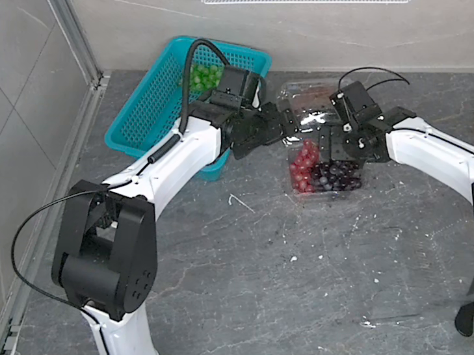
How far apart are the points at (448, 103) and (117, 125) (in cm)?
77.2
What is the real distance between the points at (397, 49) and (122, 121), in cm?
68.5
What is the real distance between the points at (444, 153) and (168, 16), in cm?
76.1
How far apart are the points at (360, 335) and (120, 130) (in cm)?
62.6
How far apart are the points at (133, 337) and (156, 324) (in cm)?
28.7
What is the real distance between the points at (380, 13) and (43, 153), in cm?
82.9
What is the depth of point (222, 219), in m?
0.972
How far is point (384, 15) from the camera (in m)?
1.128
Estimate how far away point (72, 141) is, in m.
1.158
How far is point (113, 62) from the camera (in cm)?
123.2
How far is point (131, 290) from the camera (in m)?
0.490
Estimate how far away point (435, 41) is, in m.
1.192
